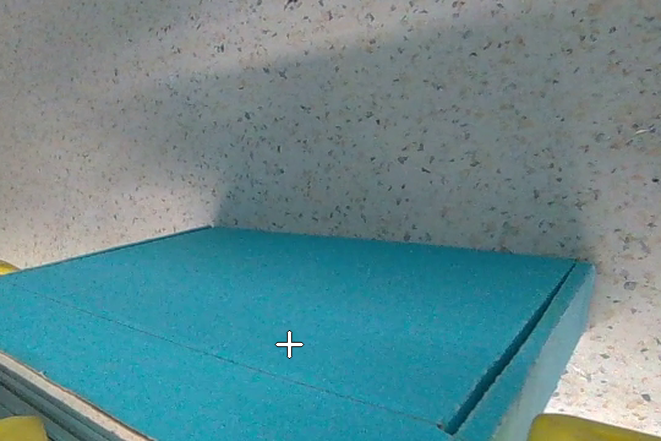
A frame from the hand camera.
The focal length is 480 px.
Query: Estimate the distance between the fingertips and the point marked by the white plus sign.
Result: 2.7 centimetres
